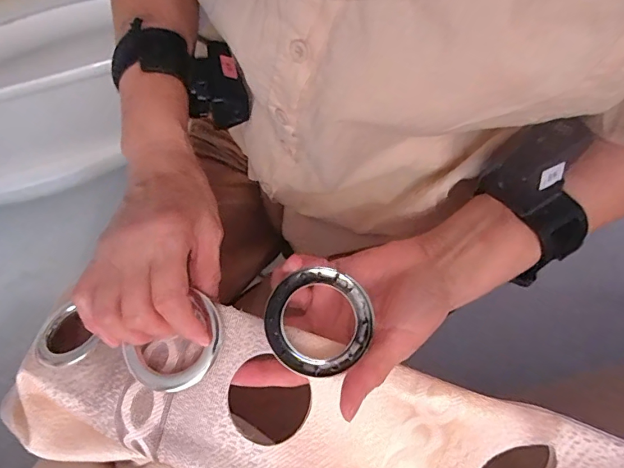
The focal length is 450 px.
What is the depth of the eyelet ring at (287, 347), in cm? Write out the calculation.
Endpoints: (319, 266), (319, 377)
Physical span ≈ 6.6 cm
Apparent span = 377 − 266 = 111 px
Depth = focal length × physical span / apparent span = 450 × 6.6 / 111 = 26.8 cm
